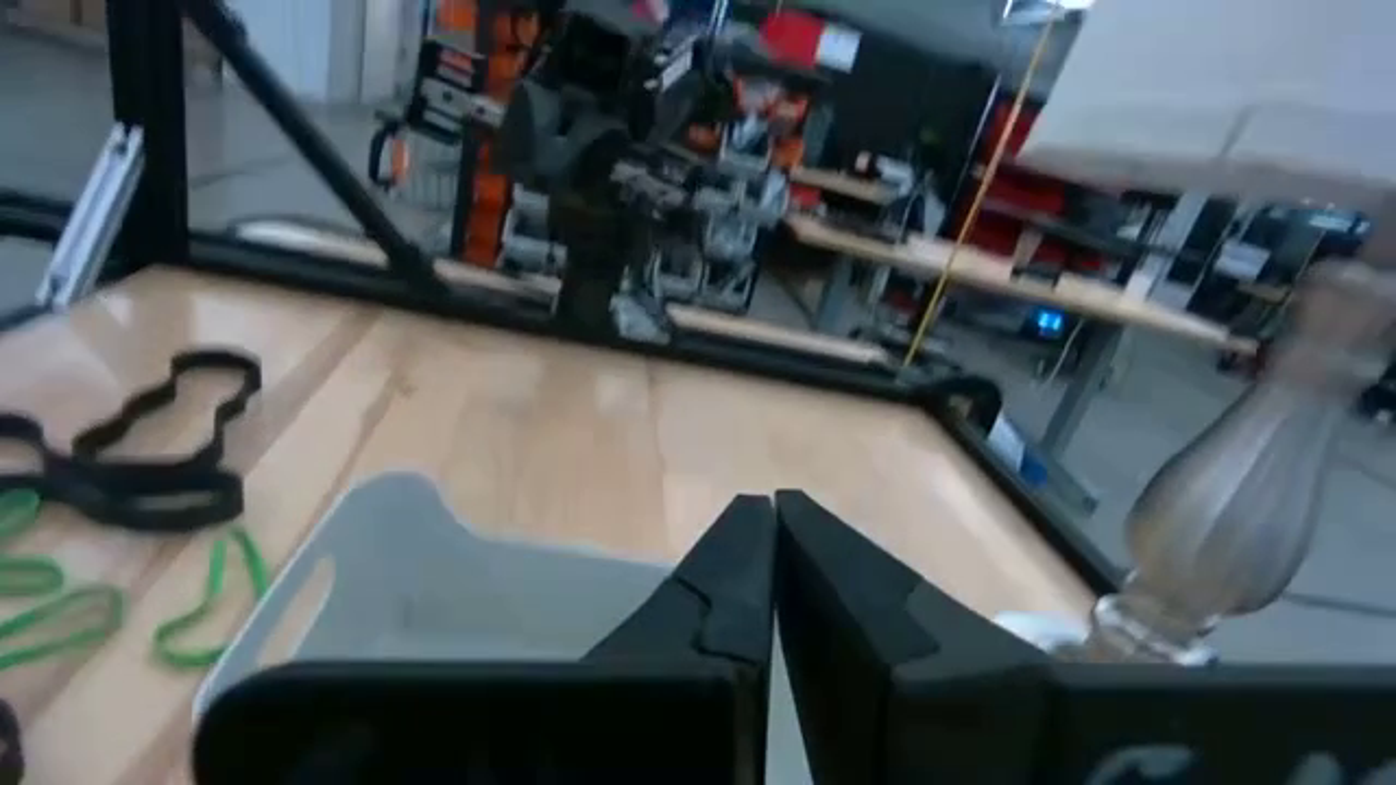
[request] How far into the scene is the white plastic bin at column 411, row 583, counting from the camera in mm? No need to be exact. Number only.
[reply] 291
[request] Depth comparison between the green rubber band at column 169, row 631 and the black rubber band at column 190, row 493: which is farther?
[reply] black rubber band
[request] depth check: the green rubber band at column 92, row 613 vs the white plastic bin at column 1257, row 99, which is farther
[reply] green rubber band
